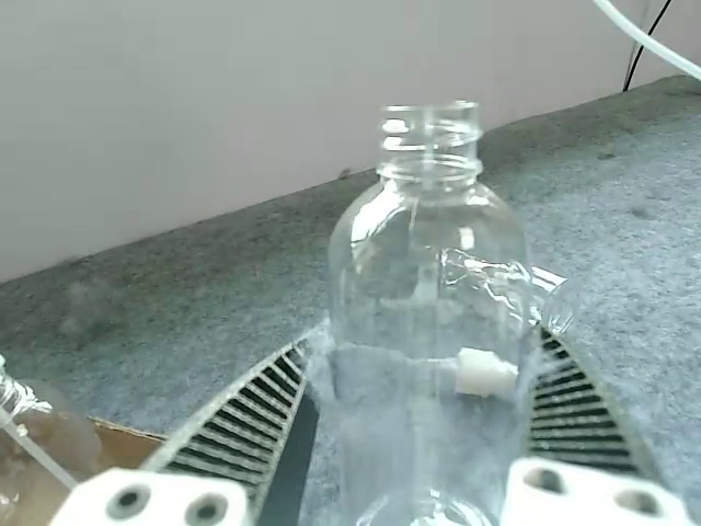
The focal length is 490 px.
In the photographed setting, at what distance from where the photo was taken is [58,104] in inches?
14.69

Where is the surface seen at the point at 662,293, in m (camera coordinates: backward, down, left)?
(-0.308, 0.019, -0.194)

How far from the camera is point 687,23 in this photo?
612 millimetres

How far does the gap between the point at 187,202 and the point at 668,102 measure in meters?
0.541

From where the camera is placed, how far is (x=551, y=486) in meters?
0.076

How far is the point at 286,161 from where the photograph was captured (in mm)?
471

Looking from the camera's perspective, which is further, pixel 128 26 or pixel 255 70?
pixel 255 70

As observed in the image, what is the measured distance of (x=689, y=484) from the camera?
0.208 metres

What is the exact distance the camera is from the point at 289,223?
1.436ft

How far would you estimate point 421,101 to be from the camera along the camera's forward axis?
0.504 metres

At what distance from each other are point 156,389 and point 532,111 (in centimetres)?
49.6

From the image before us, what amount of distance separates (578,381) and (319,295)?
25.9 centimetres

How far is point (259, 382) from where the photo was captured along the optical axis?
109 millimetres

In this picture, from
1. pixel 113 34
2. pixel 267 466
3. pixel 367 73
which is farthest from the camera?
pixel 367 73

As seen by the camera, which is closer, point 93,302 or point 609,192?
point 93,302

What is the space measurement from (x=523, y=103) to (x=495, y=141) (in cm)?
7.6

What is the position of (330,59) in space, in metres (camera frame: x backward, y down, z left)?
(-0.445, -0.181, 0.018)
